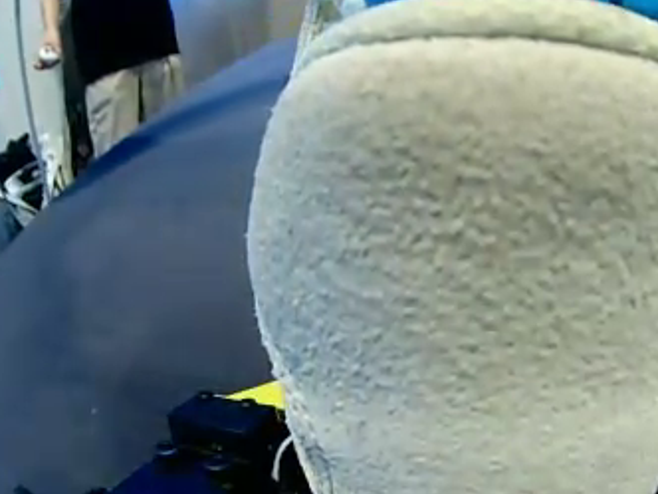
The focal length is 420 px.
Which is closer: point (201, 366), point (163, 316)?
Point (201, 366).

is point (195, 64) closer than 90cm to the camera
No.

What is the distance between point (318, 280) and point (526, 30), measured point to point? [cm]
Roughly 3.9cm.

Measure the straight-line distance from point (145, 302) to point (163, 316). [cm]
Roughly 2.0cm.

